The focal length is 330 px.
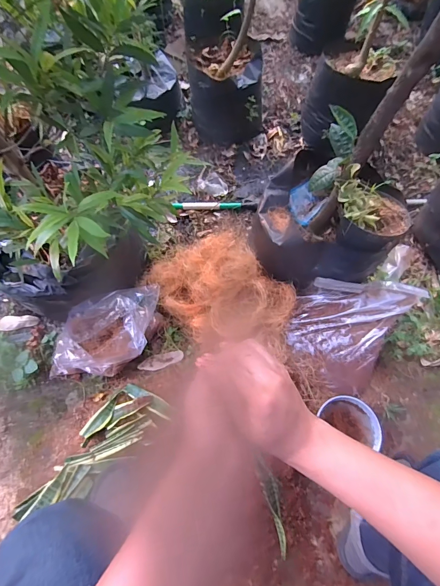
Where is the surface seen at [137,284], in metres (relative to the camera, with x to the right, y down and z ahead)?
(-0.239, -0.024, 0.962)

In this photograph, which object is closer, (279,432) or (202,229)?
(279,432)

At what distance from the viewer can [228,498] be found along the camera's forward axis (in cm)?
74.7

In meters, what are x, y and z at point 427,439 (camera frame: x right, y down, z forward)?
(0.496, 0.350, 0.792)

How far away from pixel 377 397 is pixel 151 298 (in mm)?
636

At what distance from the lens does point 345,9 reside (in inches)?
54.01

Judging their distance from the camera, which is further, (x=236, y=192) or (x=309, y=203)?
(x=236, y=192)

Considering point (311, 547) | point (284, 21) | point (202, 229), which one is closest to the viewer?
point (311, 547)

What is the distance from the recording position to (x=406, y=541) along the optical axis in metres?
0.290

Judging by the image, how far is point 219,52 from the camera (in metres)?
1.160

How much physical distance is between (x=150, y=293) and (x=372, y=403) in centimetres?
63.5

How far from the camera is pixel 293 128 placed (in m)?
1.271

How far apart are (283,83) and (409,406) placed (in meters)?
1.294

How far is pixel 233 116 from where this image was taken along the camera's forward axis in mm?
1173

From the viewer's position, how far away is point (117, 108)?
470 millimetres

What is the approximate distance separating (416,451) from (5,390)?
1019 mm

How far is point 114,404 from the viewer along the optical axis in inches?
32.36

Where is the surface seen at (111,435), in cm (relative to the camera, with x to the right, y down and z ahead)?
(-25.9, 34.1, 79.5)

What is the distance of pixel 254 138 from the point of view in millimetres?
1267

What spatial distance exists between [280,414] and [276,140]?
1.182 m

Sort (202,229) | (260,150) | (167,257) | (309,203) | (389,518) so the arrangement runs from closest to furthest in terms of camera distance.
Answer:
(389,518)
(309,203)
(167,257)
(202,229)
(260,150)

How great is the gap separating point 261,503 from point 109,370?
1.516 ft

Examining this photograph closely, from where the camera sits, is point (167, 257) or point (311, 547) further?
point (167, 257)
